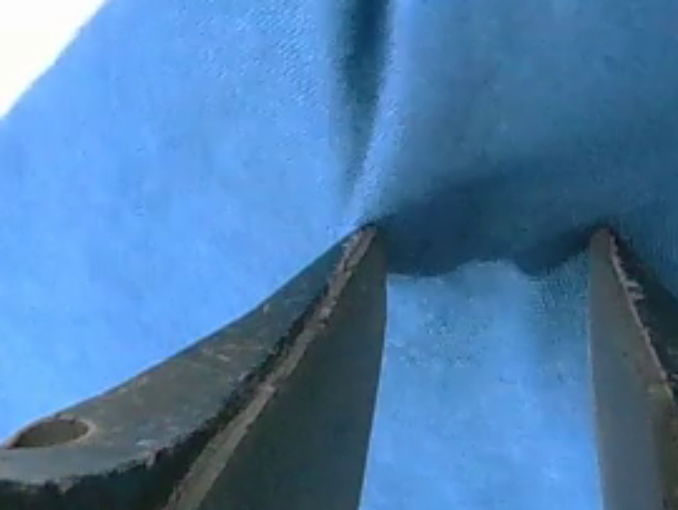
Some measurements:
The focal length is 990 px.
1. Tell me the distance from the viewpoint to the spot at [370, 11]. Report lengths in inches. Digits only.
5.5
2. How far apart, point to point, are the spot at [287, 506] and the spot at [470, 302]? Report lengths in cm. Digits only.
6.7
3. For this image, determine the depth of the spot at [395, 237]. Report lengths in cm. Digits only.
15.3
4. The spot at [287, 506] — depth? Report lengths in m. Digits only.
0.096
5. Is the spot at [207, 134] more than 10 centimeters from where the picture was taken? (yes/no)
Yes.
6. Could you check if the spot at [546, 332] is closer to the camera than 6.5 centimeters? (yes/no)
No.
